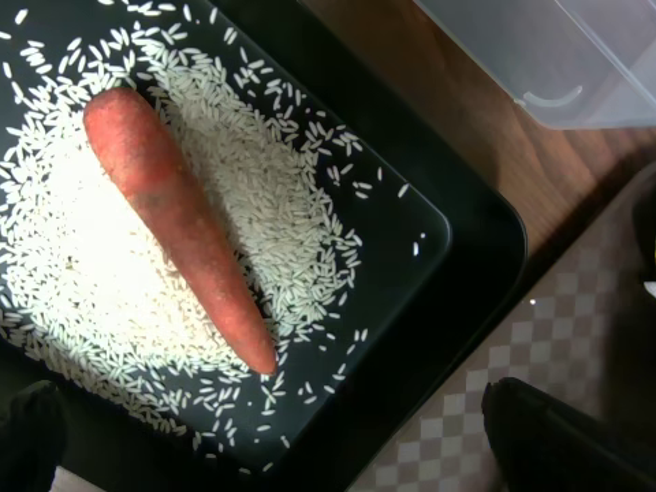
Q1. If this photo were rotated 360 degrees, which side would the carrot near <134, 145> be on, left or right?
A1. Left

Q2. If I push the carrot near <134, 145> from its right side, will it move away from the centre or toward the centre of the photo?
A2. Away from the centre

